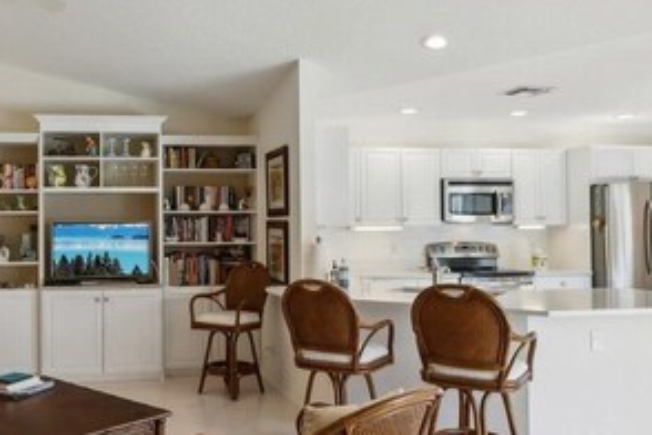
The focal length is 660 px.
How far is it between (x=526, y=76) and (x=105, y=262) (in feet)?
12.0

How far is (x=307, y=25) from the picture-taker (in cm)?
427

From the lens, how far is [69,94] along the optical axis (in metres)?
5.77

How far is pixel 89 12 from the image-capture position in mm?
4212

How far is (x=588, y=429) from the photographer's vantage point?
399cm

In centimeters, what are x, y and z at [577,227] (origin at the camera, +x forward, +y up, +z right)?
(725, -10, 240)

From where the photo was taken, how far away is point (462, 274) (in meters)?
6.69

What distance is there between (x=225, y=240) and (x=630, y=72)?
11.0ft

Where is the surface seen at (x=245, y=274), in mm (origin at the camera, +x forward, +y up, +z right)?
(5472, -467, -693)

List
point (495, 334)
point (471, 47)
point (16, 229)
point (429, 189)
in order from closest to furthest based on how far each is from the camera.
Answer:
point (495, 334) < point (471, 47) < point (16, 229) < point (429, 189)

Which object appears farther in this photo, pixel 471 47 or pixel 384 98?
pixel 384 98

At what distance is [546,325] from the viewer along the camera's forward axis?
3912 millimetres

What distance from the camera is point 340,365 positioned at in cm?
381

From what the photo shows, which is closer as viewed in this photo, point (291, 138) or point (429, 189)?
point (291, 138)

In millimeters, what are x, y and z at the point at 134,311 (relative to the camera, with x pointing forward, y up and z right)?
(5497, -811, -1655)

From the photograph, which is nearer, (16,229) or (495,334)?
(495,334)

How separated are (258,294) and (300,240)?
807 millimetres

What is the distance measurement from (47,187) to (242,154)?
1.80 metres

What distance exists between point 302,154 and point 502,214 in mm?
2787

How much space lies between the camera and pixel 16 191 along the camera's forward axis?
5.39 m

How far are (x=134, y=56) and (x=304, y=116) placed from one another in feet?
4.55

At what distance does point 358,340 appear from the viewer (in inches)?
150

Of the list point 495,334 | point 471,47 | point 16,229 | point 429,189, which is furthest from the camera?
point 429,189
